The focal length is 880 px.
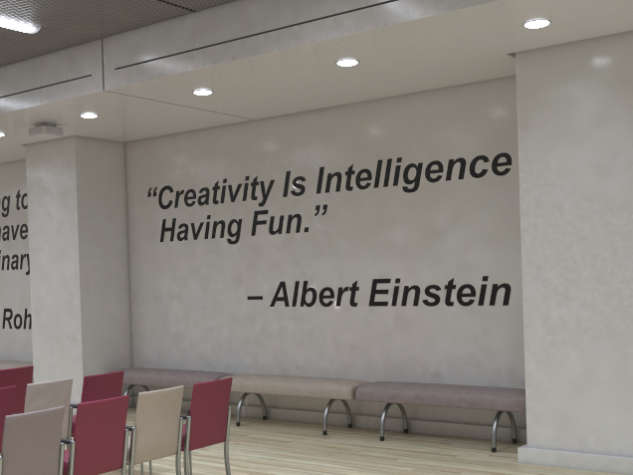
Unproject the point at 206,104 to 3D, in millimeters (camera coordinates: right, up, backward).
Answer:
(-1161, 1402, -9324)

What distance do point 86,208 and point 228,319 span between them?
234 cm

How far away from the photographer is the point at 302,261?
10.0 m

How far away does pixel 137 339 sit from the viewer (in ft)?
37.8

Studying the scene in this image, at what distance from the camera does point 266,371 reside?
10301 millimetres

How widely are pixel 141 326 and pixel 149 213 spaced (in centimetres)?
148

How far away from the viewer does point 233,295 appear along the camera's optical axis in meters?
10.6

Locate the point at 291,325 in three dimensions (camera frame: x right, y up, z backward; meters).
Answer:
(-0.29, -1.01, -10.10)

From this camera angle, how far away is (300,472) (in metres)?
7.38

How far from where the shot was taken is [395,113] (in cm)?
938

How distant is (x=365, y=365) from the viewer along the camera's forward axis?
31.3 ft

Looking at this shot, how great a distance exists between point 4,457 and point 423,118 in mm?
5622

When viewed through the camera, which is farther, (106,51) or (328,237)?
(328,237)

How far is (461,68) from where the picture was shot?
8.20 metres

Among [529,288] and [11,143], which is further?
[11,143]

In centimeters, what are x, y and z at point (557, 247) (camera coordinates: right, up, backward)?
(201, -9, -751)

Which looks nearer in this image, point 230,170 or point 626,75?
point 626,75

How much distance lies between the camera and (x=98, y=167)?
11.3m

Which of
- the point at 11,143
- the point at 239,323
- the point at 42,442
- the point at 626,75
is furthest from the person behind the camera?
the point at 11,143

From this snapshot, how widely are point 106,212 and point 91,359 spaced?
192cm

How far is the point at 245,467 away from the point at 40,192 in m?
5.45

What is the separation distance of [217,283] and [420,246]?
9.19 feet

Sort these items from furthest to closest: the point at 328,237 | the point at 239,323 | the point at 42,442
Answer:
the point at 239,323 > the point at 328,237 > the point at 42,442
